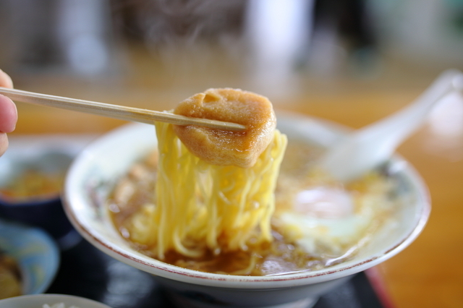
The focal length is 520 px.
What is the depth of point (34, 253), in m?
0.321
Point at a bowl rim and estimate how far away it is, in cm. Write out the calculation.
Location: (244, 280)
Edge pixels: (74, 225), (412, 240)
Apparent size = sqrt((412 - 74)^2 + (240 - 225)^2) = 338 px
Actual size: about 17.2 cm
Depth = focal length * actual size / apparent size = 520 * 17.2 / 338 = 26.5 cm
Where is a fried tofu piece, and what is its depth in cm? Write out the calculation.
Location: (228, 113)
Edge pixels: (174, 125), (274, 129)
Apparent size = sqrt((274 - 174)^2 + (129 - 125)^2) = 100 px
Actual size: about 5.3 cm
Depth = focal length * actual size / apparent size = 520 * 5.3 / 100 = 27.6 cm
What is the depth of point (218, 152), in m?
0.276
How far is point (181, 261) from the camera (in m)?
0.306
